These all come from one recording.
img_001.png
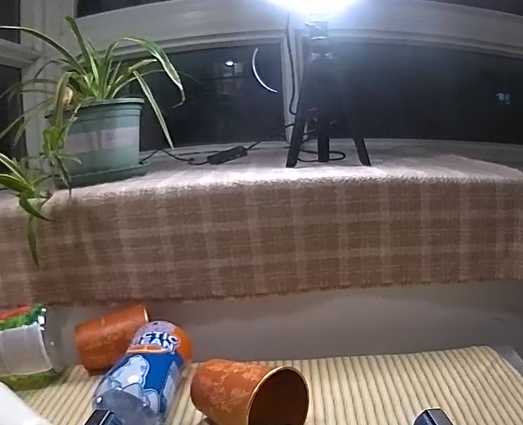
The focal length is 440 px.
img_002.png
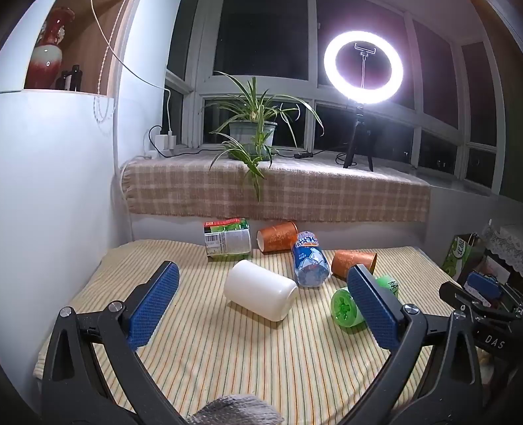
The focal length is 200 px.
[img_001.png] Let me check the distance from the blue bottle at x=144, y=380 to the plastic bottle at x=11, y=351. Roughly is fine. Around 183 millimetres.
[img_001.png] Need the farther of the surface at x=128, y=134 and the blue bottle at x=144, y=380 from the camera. The surface at x=128, y=134 sits farther back.
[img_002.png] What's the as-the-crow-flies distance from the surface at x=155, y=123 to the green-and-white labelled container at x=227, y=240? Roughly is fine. Straight line: 540 millimetres.
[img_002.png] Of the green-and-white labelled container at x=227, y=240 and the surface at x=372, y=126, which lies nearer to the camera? Should be the green-and-white labelled container at x=227, y=240.
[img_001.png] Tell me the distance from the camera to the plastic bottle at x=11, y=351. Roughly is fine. Depth: 393 millimetres.
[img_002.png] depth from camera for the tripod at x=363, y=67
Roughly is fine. Looks like 442 millimetres.
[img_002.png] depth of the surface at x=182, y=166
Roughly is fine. 453 millimetres.
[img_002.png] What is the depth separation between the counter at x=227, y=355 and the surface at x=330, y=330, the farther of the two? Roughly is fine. Depth difference is 43 millimetres.
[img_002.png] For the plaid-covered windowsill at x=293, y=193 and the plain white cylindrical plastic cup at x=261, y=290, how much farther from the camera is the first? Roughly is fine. It's 210 millimetres farther away.
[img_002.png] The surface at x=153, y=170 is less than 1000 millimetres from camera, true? Yes
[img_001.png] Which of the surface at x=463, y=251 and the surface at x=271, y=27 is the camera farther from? The surface at x=271, y=27 is the farther one.
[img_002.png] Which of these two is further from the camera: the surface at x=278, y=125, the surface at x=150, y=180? The surface at x=278, y=125 is further.
